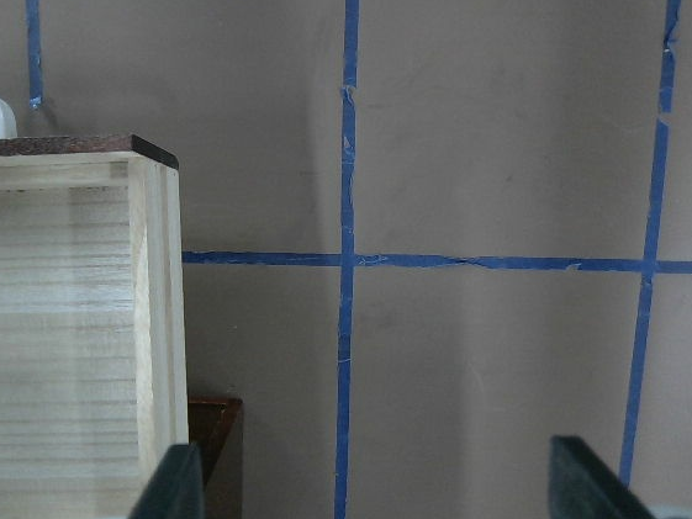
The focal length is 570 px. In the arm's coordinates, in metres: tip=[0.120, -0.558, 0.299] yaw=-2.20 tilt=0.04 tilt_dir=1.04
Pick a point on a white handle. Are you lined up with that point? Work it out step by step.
White handle: at (3, 121)
Where the gripper would land: (358, 281)
Gap right in the picture: about -0.200 m
Gap up in the picture: about 0.117 m
Picture right, in the arm's axes = (cos(yaw), sin(yaw)) = (cos(-2.20), sin(-2.20)) = (-0.589, -0.808)
Picture up, in the arm's axes = (-sin(yaw), cos(yaw)) = (0.808, -0.589)
Move = gap right * picture right + gap up * picture up = -0.200 * (-0.589, -0.808) + 0.117 * (0.808, -0.589) = (0.212, 0.093) m
Goal = tip + move = (0.120, -0.558) + (0.212, 0.093) = (0.332, -0.465) m
Length of the move = sqrt(0.212^2 + 0.093^2) = 0.232 m
Lined up (within 0.02 m)? 0.232 >= 0.02, so no
